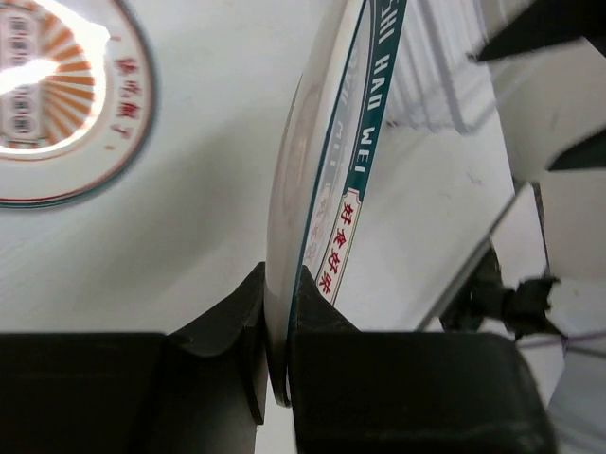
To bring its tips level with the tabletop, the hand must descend 19.8 centimeters.
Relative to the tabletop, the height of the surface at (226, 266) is 0.0 centimeters.
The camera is 31.7 centimeters above the tabletop.
